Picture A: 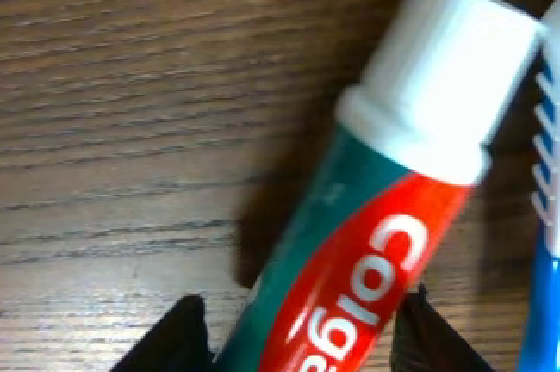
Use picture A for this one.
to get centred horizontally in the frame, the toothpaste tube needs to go left.
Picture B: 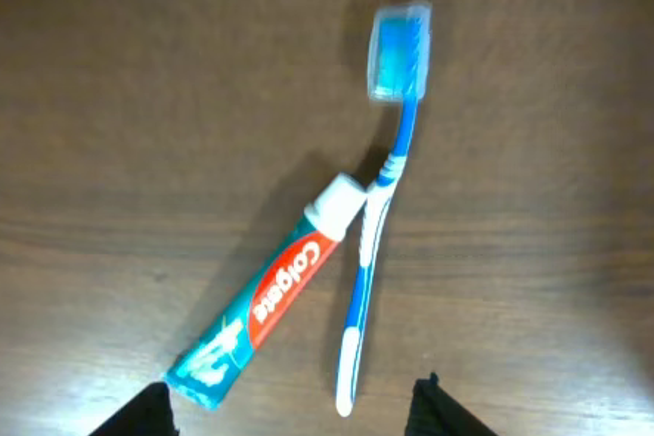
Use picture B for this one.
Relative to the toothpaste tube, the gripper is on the right.
